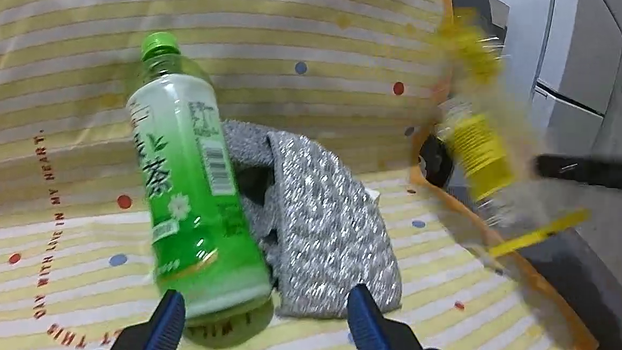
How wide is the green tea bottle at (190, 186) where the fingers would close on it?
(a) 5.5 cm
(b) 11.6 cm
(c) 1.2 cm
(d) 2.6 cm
a
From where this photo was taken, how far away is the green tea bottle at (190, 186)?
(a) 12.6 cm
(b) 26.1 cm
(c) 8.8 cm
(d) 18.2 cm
d
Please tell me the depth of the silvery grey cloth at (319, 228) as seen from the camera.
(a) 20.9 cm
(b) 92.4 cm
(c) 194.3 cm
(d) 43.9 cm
a
